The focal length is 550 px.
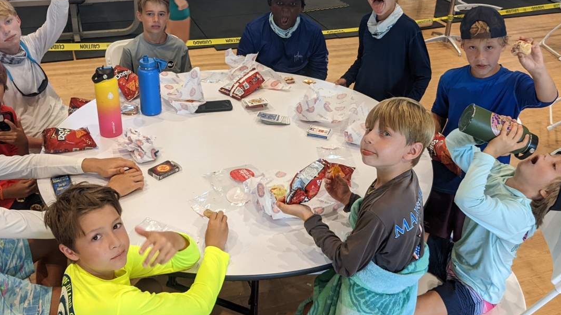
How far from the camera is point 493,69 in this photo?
2526mm

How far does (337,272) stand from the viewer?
171 centimetres

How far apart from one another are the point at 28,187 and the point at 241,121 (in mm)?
953

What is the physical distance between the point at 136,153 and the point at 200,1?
16.5 feet

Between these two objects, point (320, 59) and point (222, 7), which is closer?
point (320, 59)

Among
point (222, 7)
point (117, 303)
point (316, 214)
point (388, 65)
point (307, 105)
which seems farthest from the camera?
point (222, 7)

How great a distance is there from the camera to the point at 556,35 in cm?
616

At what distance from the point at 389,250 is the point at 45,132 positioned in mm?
1452

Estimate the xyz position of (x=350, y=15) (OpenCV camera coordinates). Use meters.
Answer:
(0.81, -1.65, 6.38)

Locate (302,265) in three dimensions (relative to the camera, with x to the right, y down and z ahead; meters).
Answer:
(0.07, 0.33, 1.71)

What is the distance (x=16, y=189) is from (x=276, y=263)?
1.25 m

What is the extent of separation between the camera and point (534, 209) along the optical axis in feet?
6.52

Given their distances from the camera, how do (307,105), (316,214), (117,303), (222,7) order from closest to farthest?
(117,303)
(316,214)
(307,105)
(222,7)

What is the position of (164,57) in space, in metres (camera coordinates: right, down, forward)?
(-0.67, -0.57, 3.13)

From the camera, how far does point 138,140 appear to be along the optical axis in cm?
213

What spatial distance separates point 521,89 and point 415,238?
1094 millimetres

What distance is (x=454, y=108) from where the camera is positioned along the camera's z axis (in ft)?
8.62

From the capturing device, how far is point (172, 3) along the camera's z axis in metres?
4.12

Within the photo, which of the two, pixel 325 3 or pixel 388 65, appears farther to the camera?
pixel 325 3

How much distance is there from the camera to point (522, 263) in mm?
3019

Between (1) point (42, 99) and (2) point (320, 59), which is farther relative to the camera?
(2) point (320, 59)

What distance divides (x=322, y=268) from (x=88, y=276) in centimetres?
70

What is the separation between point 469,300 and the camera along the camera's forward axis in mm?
1991
